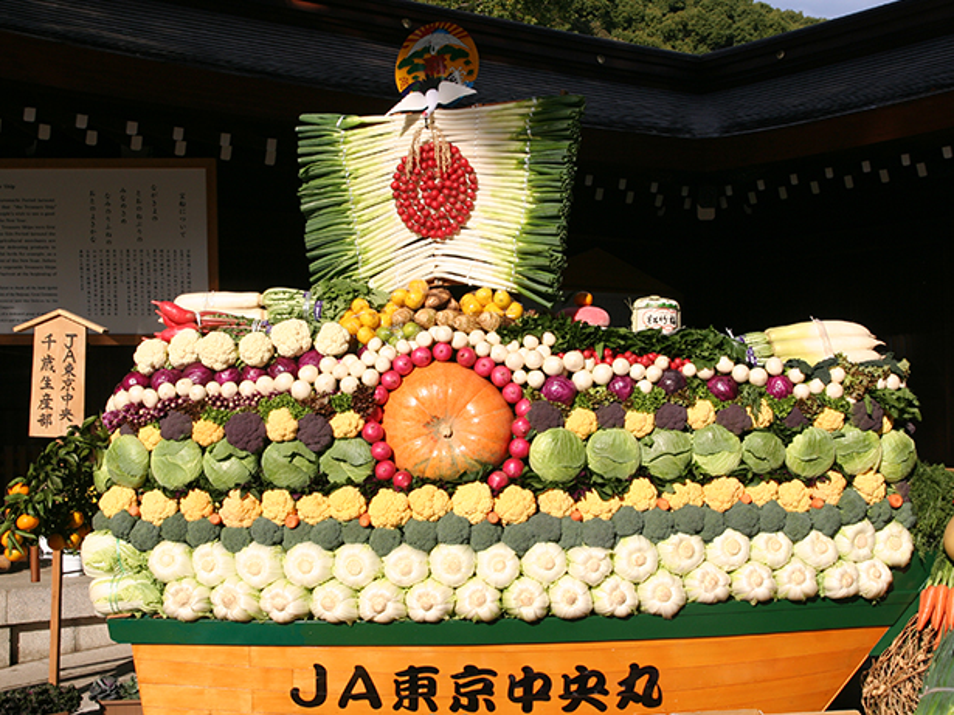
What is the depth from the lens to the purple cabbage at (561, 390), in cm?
306.6
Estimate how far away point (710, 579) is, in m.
3.039
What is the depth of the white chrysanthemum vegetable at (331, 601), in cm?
288.9
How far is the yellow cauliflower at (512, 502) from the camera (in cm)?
296.5
